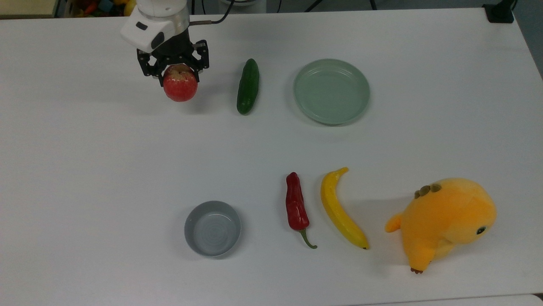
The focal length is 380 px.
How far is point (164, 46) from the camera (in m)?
0.714
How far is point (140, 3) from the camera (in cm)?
63.6
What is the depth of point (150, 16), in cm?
64.5
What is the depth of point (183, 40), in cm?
72.2
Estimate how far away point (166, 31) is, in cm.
66.3
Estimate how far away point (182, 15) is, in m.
0.666
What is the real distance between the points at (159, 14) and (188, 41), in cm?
10.4
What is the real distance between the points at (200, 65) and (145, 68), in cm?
11.4
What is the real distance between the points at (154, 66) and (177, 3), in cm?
20.3
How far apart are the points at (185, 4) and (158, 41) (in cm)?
8.0
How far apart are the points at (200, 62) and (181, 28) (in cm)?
13.6
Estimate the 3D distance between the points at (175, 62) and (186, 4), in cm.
14.9
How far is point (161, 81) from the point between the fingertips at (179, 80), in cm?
4.3
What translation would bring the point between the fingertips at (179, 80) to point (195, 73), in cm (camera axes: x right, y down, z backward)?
4.1, -1.1, 2.4
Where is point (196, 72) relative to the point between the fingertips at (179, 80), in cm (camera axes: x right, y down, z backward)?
4.4, -1.3, 2.7
